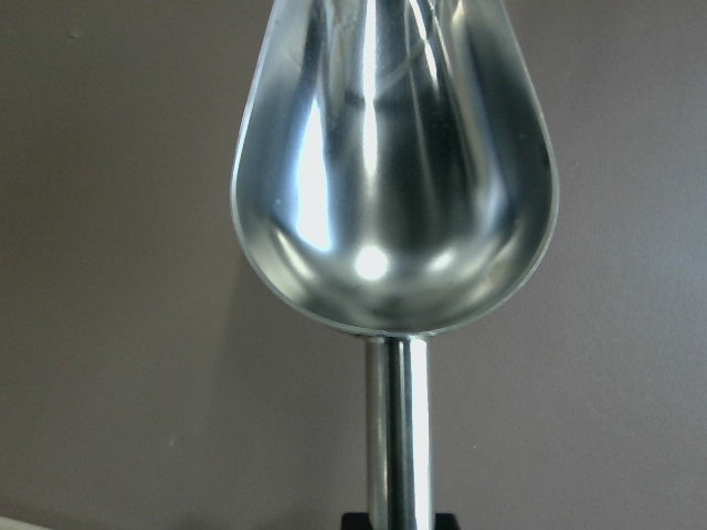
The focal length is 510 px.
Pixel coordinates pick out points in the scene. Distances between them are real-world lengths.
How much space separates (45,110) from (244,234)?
20.2 centimetres

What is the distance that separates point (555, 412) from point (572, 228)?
0.101 meters

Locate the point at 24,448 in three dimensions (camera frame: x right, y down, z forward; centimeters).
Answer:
(-17.9, 10.1, 27.6)

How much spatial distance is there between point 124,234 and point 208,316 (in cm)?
6.3

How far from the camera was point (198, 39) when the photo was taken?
274 millimetres

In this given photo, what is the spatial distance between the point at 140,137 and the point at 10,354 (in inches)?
5.39

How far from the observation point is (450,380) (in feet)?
0.914

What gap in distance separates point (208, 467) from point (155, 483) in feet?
0.098

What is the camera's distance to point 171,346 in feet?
0.905

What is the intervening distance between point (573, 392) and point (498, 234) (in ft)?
0.532

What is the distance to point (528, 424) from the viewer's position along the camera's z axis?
279mm

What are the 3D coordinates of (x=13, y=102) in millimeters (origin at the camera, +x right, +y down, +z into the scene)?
(-183, -87, 273)

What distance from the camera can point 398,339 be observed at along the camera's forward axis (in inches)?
4.51

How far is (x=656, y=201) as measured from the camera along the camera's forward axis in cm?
27.8

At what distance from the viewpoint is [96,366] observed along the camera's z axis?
0.275 meters

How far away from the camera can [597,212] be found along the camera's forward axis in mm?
278

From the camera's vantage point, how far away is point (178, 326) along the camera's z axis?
276 millimetres

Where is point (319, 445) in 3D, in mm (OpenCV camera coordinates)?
(-19, 99, 278)
